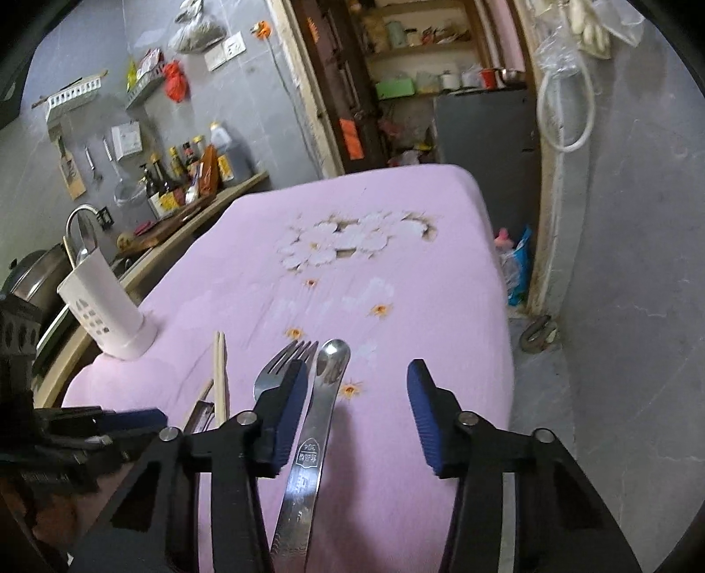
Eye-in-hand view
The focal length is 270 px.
* **the spot at pixel <475, 294> depth estimate:** 7in
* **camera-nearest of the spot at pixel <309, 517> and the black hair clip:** No black hair clip in this image
* **pink floral tablecloth (x, y):** <353, 247>
* **the spot at pixel <467, 205> vs the spot at pixel <461, 445> depth delta:** 9in
* **camera range to the grey floor:** 29in
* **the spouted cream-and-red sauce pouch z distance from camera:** Not in view
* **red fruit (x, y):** Not visible
